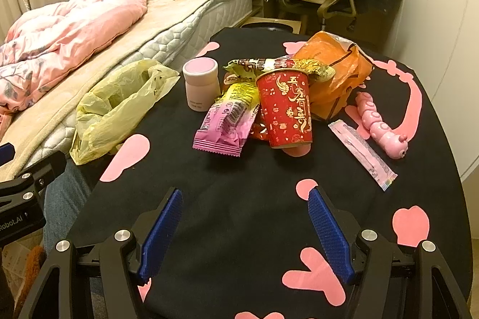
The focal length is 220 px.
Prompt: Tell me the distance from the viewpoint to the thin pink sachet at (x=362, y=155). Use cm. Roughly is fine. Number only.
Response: 26

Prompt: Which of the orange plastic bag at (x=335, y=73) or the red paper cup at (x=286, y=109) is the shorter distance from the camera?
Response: red paper cup

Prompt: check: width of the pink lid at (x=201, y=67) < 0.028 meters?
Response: No.

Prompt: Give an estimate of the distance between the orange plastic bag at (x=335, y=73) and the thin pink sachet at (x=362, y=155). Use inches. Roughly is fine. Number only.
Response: 5

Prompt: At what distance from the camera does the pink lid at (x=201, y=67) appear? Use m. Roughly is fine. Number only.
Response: 0.30

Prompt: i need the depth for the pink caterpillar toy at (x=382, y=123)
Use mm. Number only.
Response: 284

